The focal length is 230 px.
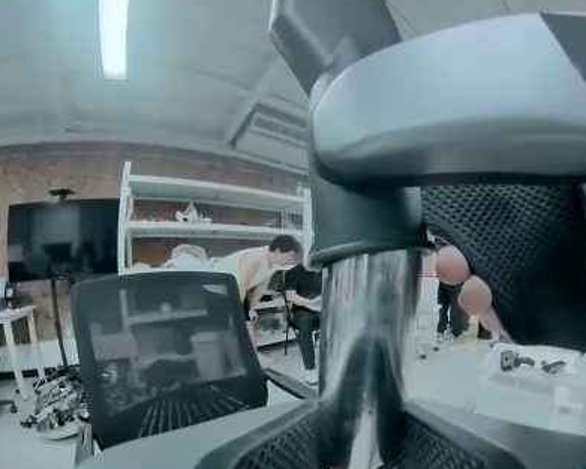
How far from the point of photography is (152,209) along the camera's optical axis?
2.859 meters

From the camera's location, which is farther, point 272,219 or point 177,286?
point 272,219

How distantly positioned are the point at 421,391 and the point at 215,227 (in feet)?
8.674

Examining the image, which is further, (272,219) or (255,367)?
(272,219)

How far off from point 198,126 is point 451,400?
4.393m

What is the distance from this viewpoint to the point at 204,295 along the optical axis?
0.728 meters

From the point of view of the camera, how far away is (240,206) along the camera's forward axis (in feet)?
11.275

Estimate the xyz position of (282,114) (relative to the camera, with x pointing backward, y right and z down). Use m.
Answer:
(-2.986, -0.182, -1.552)

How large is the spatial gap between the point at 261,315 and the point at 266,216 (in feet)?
4.866

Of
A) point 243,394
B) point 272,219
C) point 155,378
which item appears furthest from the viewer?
point 272,219

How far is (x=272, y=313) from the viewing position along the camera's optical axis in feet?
10.427

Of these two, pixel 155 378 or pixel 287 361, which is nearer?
pixel 155 378

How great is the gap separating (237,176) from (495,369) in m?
3.736

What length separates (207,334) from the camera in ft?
2.186

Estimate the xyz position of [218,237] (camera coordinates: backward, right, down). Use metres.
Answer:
(-3.197, -1.014, 0.022)

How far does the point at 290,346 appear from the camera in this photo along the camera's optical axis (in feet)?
9.120

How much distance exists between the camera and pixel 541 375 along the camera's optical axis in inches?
23.56

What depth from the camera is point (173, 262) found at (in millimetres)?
2351

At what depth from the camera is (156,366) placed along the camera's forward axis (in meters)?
0.543

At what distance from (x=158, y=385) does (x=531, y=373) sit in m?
1.726

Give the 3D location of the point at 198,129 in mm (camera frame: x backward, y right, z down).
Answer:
(-3399, -1409, -1553)

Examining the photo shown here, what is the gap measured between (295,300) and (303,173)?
101.15 inches

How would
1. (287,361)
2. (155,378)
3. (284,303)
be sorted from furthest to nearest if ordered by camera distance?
(284,303) > (287,361) > (155,378)
